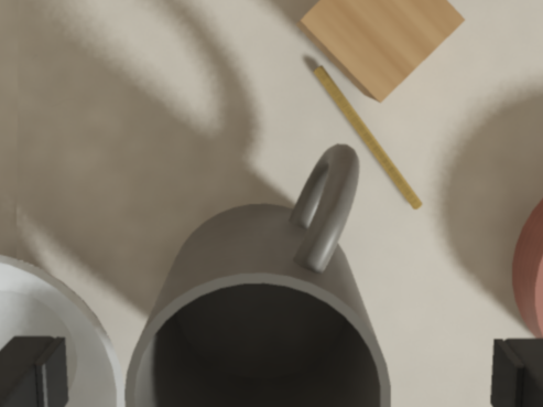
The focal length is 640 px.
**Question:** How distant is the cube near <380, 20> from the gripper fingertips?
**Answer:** roughly 5in

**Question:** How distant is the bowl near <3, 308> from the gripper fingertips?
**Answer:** roughly 6in

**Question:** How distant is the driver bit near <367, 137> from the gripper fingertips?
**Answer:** roughly 5in

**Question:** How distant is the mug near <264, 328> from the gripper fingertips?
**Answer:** roughly 4in

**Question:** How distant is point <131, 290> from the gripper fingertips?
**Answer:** roughly 5in

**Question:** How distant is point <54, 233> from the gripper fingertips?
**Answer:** roughly 5in

